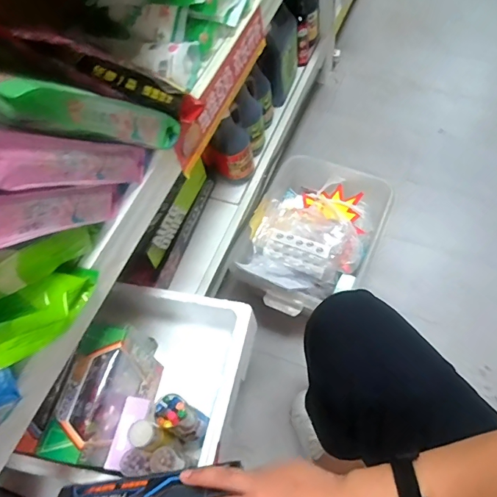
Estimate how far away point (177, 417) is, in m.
0.62
